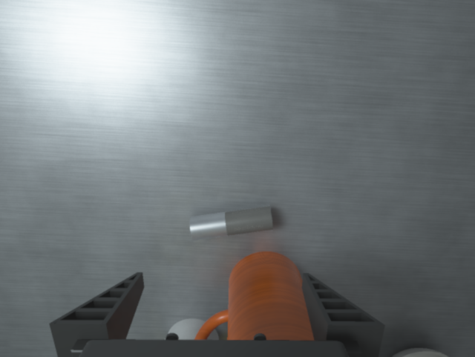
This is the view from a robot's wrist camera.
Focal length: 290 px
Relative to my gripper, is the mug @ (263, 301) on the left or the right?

right

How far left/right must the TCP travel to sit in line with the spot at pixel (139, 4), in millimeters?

64 millimeters left

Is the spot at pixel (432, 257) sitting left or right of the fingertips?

right

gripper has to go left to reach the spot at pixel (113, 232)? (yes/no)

yes

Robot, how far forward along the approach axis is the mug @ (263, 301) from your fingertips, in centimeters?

about 3.4 centimeters

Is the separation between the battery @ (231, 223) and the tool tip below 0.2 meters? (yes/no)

yes

